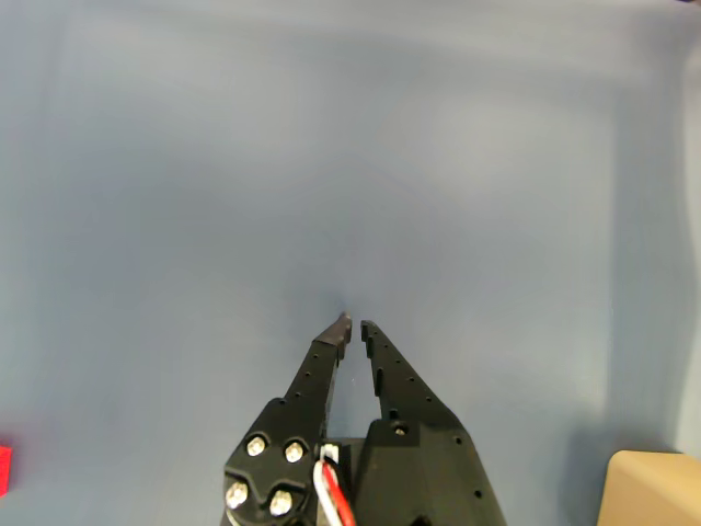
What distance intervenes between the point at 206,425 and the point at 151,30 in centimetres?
31.4

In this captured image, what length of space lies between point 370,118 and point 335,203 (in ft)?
0.25

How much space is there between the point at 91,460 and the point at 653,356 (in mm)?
387

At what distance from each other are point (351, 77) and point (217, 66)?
0.360ft

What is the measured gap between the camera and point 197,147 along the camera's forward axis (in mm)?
206

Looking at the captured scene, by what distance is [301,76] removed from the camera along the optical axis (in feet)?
0.72

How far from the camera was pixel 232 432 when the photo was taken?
0.563 ft

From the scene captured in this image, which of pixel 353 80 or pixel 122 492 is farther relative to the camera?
pixel 353 80

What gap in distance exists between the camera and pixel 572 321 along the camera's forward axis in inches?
7.56

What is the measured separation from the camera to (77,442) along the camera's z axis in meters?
0.17

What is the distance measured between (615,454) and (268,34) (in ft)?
1.34

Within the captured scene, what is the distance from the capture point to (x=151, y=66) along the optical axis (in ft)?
0.71

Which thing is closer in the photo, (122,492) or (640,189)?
(122,492)

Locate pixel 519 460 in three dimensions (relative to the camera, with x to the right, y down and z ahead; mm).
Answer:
(116, 129, 174)

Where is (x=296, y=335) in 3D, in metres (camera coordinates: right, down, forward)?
(-0.031, 0.050, 0.183)

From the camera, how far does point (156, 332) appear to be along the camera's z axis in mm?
180

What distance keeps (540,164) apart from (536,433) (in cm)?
19.7

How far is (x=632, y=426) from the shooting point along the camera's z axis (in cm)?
18.1

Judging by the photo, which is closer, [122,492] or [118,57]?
[122,492]

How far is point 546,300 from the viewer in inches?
7.64

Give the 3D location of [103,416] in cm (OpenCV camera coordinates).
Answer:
(-15.2, 9.8, 17.0)
